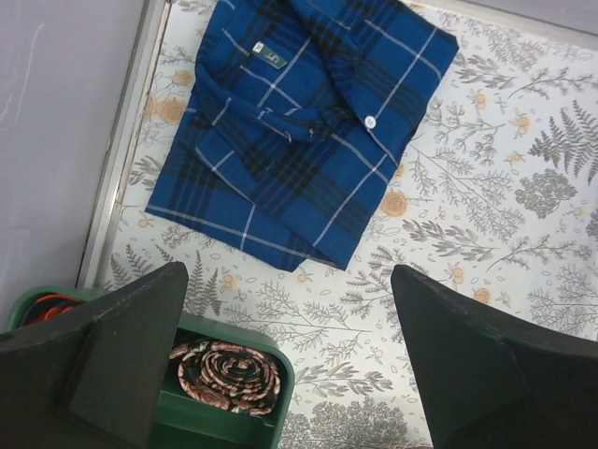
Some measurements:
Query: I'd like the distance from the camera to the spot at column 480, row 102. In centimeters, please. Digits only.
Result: 42.1
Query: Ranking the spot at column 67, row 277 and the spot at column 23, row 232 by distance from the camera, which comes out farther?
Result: spot at column 67, row 277
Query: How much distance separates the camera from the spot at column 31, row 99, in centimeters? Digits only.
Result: 28.1
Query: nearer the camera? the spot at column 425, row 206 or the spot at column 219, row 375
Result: spot at column 219, row 375
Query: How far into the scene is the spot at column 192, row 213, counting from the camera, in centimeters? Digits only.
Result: 37.3
